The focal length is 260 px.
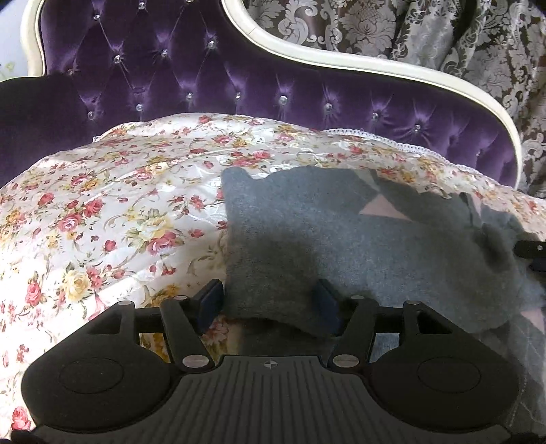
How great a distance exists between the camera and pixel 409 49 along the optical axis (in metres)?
0.371

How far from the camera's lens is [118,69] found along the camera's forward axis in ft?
1.185

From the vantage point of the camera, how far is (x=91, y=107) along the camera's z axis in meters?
0.369

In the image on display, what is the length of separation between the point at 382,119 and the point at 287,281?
17.17 inches

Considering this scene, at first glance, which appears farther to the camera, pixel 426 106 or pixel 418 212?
pixel 426 106

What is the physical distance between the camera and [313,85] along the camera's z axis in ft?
1.439

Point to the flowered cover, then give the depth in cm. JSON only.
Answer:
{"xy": [102, 222], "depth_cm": 18.8}

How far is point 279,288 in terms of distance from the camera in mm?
139

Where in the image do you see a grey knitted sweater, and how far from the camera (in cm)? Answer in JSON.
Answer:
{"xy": [341, 239], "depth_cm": 17.0}

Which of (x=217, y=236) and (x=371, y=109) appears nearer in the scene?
(x=217, y=236)

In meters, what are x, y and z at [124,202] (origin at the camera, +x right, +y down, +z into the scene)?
(-0.138, -0.024, 0.213)

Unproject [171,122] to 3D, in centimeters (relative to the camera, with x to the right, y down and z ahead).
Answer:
(-16.3, -17.6, 37.8)

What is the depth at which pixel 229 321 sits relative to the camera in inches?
5.23

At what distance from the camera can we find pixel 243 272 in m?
0.150

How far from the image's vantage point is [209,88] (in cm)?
43.9

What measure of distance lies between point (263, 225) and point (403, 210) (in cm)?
15.7

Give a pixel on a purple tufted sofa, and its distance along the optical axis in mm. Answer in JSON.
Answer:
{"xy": [205, 78], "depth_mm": 426}

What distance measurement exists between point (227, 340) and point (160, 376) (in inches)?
3.10

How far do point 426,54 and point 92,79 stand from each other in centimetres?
68.1

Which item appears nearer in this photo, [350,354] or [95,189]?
[350,354]
